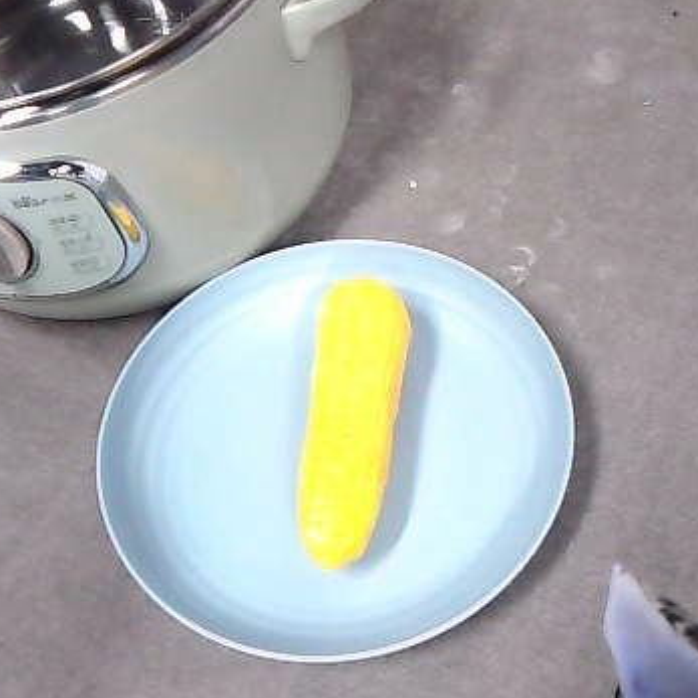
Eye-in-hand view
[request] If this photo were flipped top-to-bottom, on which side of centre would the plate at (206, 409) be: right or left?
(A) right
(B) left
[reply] B
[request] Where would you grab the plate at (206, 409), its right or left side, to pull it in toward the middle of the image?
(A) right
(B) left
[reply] A
